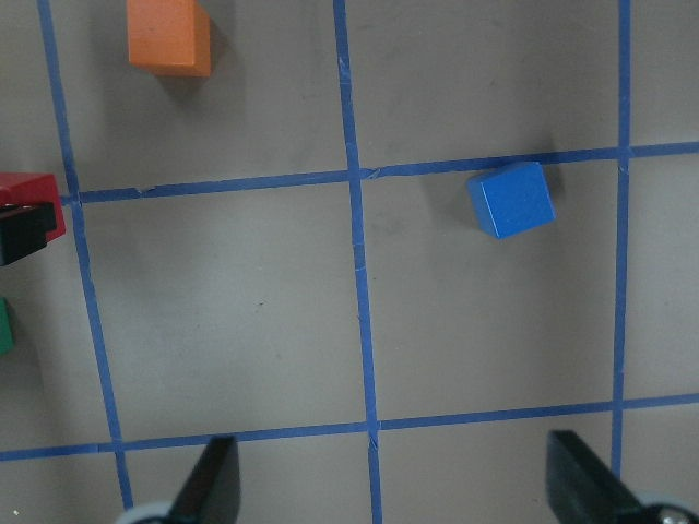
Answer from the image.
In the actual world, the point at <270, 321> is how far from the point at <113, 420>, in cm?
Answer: 18.3 cm.
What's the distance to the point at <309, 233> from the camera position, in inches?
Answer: 17.9 in.
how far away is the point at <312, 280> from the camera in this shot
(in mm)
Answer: 463 mm.
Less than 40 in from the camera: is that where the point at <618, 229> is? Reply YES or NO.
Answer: YES.
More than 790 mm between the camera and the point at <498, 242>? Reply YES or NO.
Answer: NO.
